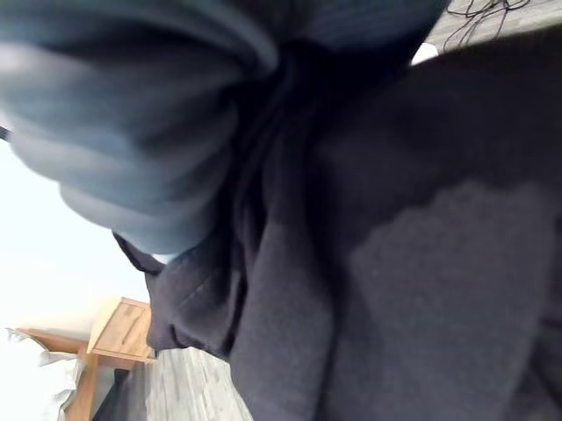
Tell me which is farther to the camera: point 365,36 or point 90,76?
point 365,36

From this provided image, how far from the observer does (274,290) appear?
6.4 cm

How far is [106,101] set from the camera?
0.148 ft

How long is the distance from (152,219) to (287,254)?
0.112 feet

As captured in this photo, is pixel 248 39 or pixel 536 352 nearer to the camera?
pixel 248 39

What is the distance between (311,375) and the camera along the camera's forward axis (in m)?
0.06

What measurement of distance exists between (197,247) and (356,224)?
1.68 inches

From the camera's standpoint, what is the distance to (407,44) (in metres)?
0.07

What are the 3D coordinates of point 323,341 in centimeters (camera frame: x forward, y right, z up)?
(6.2, 1.2, -2.6)

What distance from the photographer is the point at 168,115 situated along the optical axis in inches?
1.99

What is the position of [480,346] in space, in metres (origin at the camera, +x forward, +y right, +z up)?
(0.076, 0.058, -0.034)

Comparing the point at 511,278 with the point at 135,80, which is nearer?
the point at 135,80

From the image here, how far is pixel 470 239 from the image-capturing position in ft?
0.26

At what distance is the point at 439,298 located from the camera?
0.185 feet

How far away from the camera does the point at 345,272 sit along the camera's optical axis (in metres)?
0.06

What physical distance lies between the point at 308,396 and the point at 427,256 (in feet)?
0.13

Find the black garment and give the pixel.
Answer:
[422, 263]
